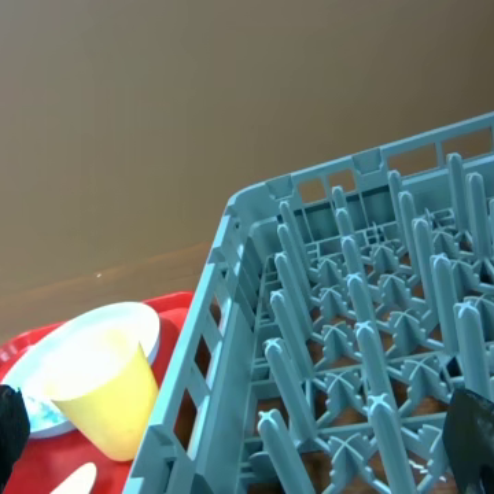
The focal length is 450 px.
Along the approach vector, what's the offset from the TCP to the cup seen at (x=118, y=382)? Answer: approximately 16 centimeters
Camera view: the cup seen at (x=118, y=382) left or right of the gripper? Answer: left
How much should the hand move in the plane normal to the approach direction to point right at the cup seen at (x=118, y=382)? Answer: 8 centimeters left / 14 centimeters down
